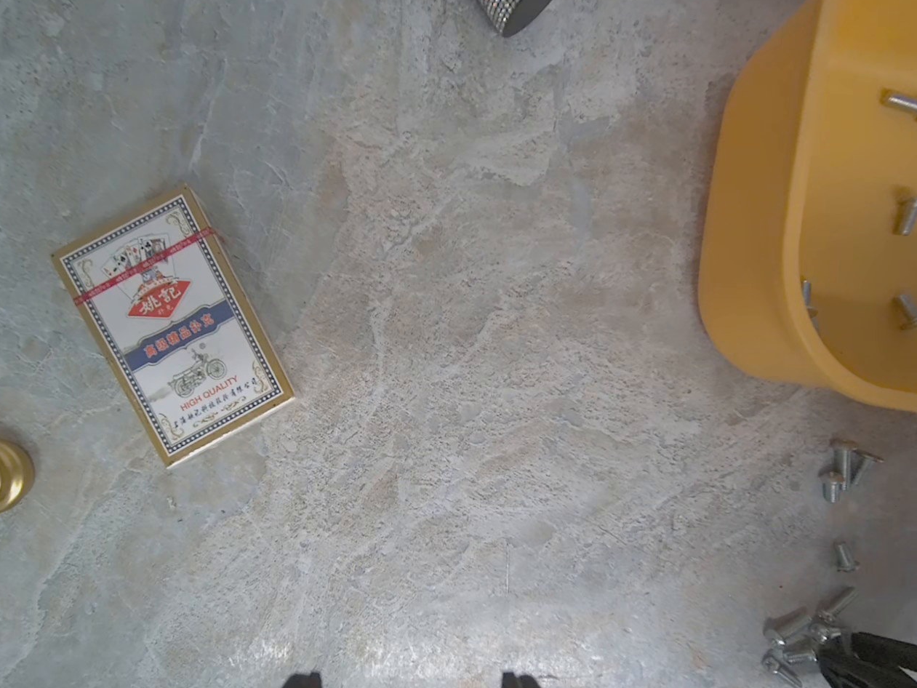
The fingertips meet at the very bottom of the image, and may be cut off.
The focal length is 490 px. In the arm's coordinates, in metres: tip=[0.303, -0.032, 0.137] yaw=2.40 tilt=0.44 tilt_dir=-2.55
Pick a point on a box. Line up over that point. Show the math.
Box: pixel (145, 273)
Spot straight below the gripper: (389, 517)
Gap right in the picture ≈ -0.093 m
Gap up in the picture ≈ 0.095 m
Picture right, in the arm's axes = (cos(yaw), sin(yaw)) = (cos(2.40), sin(2.40)) = (-0.737, 0.675)
Picture up, in the arm's axes = (-sin(yaw), cos(yaw)) = (-0.675, -0.737)
Move = gap right · picture right + gap up · picture up = -0.093 · (-0.737, 0.675) + 0.095 · (-0.675, -0.737) = (0.004, -0.133) m
Goal = tip + move = (0.303, -0.032) + (0.004, -0.133) = (0.307, -0.165) m
Length of the move = √(0.004² + (-0.133)²) = 0.133 m
Lined up before the move (within 0.02 m)? 0.133 ≥ 0.02, so no
